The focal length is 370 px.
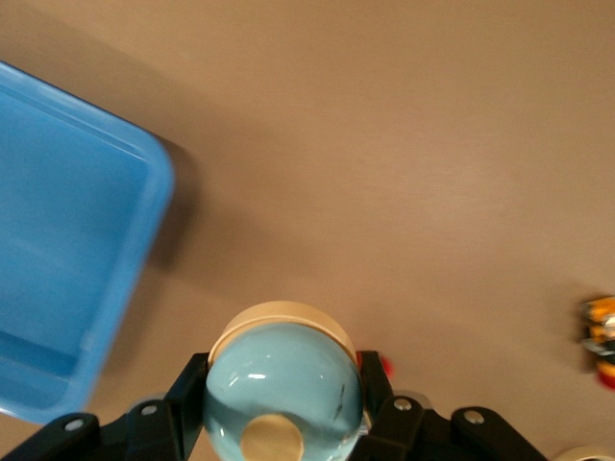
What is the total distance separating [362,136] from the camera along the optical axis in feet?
0.966

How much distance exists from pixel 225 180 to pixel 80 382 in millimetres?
204

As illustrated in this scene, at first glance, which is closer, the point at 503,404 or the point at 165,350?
the point at 165,350

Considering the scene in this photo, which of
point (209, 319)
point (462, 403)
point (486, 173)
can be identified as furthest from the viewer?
point (462, 403)

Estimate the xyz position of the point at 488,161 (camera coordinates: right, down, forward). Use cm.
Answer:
(14.6, -5.7, 30.2)

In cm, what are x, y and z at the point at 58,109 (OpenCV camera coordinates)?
(-17.6, -8.6, 25.8)

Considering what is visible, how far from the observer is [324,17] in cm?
27.4

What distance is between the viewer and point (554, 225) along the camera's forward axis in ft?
1.035

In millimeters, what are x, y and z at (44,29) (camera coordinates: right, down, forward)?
(-194, -148, 270)

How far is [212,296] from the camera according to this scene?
1.052ft

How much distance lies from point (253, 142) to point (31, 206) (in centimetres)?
18.6

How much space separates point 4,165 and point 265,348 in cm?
28.8

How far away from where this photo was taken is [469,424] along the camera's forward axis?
0.100 m

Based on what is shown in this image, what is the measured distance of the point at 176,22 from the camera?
272 millimetres

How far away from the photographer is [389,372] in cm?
34.2

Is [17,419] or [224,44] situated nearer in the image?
[224,44]

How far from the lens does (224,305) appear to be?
0.323 meters

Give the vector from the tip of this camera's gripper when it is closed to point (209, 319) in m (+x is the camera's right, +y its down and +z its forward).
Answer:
(-0.077, 0.017, 0.162)

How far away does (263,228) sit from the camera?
30.9 cm

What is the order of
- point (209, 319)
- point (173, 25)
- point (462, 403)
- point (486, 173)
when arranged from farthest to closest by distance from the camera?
point (462, 403) → point (209, 319) → point (486, 173) → point (173, 25)

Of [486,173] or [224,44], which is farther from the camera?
[486,173]

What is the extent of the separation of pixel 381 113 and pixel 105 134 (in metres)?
0.214

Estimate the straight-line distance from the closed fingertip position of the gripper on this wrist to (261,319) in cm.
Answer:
3.2

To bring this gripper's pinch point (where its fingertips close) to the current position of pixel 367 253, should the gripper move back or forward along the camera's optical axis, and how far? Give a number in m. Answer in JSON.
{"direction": "forward", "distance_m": 0.152}

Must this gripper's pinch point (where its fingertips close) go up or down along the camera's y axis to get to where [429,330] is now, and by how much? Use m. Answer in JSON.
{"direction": "down", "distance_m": 0.029}

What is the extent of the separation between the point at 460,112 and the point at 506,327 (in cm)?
19.6

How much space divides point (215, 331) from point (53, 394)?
145 mm
